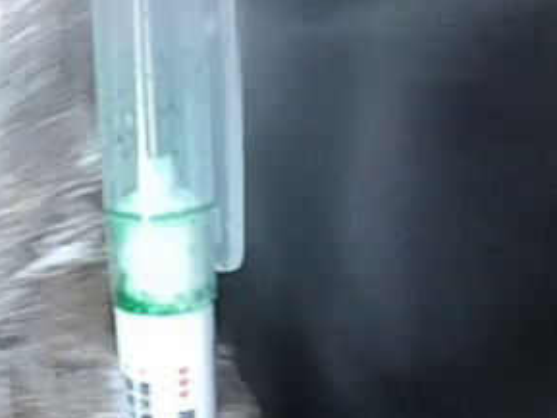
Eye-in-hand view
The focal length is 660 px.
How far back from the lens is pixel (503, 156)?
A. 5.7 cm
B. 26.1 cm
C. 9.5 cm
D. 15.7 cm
D. 15.7 cm

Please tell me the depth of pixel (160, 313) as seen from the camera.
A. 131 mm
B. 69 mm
B. 69 mm

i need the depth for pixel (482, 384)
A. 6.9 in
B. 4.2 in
A. 6.9 in

